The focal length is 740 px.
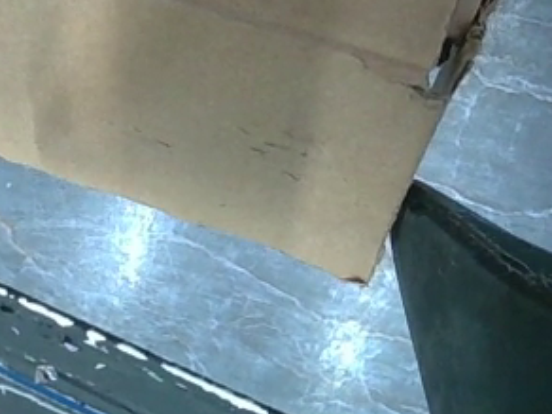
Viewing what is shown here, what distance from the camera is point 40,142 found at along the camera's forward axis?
0.150 m

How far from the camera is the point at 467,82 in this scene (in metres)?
0.197

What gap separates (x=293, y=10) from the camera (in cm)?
10.8

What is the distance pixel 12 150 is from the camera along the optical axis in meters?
0.155

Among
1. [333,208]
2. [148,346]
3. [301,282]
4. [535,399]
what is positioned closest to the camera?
[535,399]

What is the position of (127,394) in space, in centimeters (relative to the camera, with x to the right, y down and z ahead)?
(-6.8, 8.4, 34.2)

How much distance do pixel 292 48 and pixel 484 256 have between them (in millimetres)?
41

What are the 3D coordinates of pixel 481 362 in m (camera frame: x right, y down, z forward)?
(0.028, 0.021, 0.111)

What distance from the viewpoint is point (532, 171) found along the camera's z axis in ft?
0.683

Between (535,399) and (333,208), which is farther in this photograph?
(333,208)

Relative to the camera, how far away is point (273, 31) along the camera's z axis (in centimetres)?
11.1

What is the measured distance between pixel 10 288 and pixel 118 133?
207mm

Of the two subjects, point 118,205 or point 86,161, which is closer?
point 86,161

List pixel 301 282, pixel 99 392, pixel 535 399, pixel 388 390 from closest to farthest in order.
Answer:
pixel 535 399, pixel 301 282, pixel 388 390, pixel 99 392

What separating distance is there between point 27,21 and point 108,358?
22.8cm

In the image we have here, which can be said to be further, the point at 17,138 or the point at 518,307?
the point at 17,138

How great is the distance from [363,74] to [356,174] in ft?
0.072

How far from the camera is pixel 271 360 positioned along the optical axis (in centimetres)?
29.5

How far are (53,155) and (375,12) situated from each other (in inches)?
3.09

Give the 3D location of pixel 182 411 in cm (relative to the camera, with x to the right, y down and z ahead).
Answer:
(-4.2, 8.9, 33.6)

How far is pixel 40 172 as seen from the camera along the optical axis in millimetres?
267

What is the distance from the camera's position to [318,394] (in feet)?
0.982

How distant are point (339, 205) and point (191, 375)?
20.1 cm
